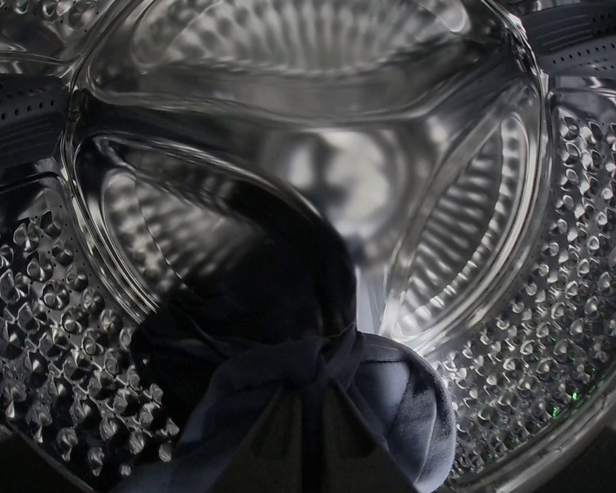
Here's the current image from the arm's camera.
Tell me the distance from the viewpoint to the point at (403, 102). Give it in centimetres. 12.7 centimetres
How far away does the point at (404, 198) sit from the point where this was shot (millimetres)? 160 millimetres
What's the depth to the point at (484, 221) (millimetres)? 199 millimetres
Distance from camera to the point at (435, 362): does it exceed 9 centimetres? Yes
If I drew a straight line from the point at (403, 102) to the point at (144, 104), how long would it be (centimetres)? 19.3 centimetres
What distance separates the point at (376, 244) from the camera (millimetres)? 177 millimetres
